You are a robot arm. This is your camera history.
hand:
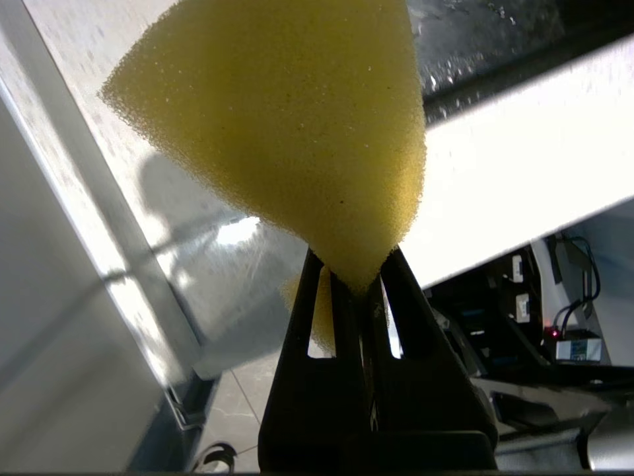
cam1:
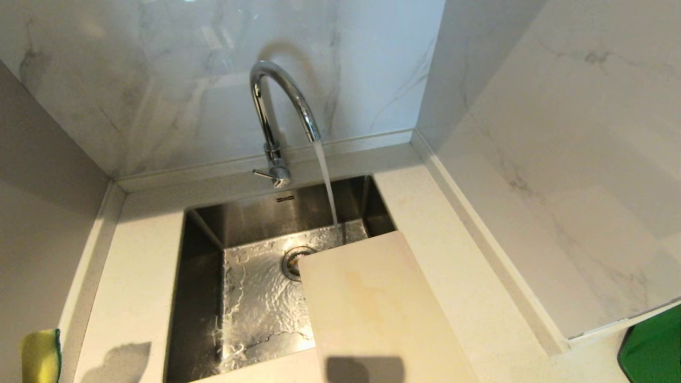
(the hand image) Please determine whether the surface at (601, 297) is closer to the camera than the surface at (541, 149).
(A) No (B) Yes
(A) No
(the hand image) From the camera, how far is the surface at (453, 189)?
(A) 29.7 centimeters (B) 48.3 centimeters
(A) 29.7 centimeters
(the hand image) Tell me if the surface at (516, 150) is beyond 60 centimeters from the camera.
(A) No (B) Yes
(A) No
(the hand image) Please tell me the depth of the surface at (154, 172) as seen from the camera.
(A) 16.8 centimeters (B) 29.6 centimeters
(B) 29.6 centimeters
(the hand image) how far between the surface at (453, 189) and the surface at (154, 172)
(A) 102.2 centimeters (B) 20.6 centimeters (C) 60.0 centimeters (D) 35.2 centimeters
(B) 20.6 centimeters
